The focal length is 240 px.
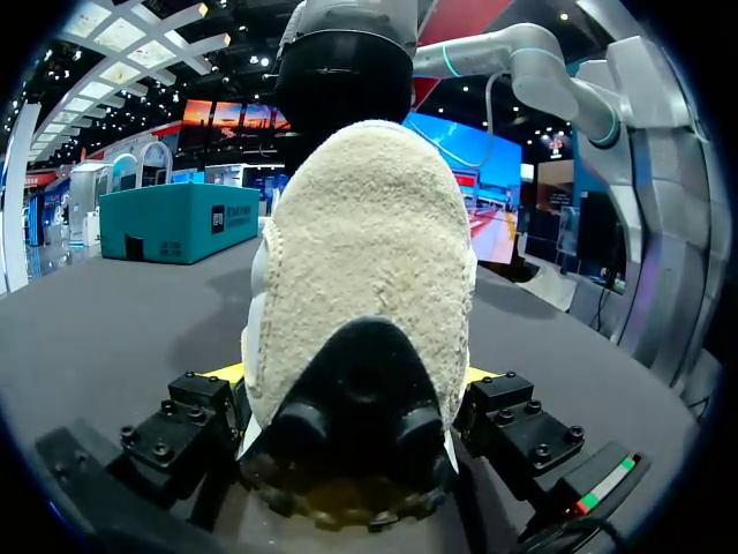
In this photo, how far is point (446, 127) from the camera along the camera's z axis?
222.0cm

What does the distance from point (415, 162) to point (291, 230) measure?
4.4 centimetres

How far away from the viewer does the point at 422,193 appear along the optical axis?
6.9 cm

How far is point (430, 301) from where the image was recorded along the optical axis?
64 mm

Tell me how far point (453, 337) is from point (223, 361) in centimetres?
14.9

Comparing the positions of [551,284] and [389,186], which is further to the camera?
[551,284]

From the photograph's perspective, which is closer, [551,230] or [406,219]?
[406,219]

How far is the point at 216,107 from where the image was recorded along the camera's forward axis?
4.00m

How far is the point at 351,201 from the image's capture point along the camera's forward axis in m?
0.07

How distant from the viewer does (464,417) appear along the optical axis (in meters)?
0.08

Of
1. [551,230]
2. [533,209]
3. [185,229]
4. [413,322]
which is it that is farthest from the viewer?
[533,209]

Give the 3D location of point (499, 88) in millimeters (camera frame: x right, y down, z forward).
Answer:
(2818, -3831, 3246)

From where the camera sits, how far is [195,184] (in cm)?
31.4

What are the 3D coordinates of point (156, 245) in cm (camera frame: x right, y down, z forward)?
(-36.7, -5.6, 31.9)

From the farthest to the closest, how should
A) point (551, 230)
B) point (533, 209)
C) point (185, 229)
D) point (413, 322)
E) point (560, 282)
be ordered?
point (533, 209) > point (551, 230) > point (560, 282) > point (185, 229) > point (413, 322)

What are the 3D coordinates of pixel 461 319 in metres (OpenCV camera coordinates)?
(0.029, 0.012, 0.066)

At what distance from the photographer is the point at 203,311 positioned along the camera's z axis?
0.668 ft

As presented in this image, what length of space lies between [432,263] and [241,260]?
1.334 ft

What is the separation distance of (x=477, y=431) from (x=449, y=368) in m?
0.03

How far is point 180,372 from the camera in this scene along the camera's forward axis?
0.12m

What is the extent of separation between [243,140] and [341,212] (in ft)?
19.83

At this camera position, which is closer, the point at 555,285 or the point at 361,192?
the point at 361,192

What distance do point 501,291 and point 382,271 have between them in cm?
37.8
